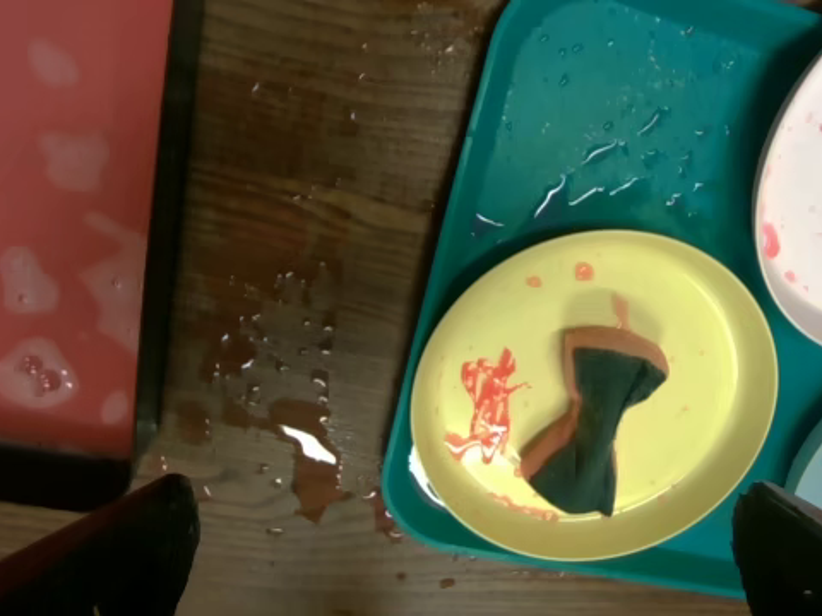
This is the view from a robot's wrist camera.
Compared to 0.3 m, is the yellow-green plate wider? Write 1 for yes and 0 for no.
0
